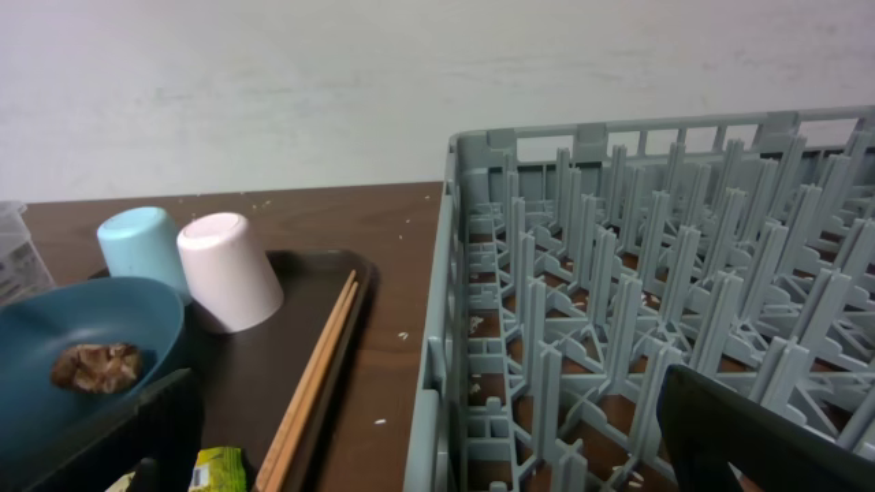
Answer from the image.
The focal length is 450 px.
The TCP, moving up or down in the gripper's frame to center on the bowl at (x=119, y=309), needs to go 13.1 centimeters down.
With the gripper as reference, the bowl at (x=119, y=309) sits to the left.
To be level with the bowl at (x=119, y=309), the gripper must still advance 23.8 centimeters.
